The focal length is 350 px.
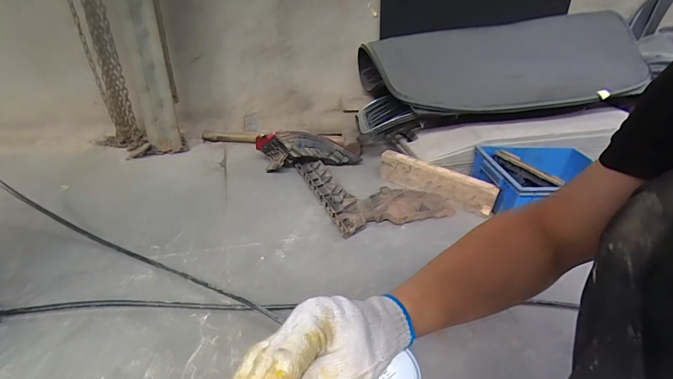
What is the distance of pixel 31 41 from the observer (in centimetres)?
120.2

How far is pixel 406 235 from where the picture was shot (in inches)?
36.62

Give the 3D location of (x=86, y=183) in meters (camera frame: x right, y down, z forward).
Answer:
(-0.769, -0.017, 1.076)

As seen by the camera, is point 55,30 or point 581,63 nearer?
point 55,30

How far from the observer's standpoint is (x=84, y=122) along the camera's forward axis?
144.6 centimetres

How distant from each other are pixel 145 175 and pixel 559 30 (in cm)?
158.3

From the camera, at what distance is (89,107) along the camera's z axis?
1389mm

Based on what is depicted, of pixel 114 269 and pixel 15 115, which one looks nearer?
pixel 114 269

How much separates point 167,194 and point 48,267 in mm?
303

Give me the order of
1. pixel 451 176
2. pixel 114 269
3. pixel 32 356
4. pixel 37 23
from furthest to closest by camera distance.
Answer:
pixel 37 23
pixel 451 176
pixel 114 269
pixel 32 356

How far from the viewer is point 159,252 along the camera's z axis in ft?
2.726

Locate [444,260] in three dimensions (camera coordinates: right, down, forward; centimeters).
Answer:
(11.4, 7.5, 36.8)

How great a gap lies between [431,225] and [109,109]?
127.8cm

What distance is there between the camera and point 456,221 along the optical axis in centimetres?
100.4

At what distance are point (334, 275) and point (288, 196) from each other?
1.136 ft

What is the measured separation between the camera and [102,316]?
644 mm

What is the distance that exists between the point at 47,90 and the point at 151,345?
4.064 feet

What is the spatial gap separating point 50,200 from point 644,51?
7.296 ft

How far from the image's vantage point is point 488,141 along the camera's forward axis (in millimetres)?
1122

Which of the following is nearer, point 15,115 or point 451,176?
point 451,176

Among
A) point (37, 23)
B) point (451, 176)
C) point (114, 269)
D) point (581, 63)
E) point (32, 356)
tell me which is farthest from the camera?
point (581, 63)

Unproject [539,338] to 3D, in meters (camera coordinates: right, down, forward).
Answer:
(0.400, 0.292, 0.689)

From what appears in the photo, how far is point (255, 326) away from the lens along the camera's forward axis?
25.42 inches
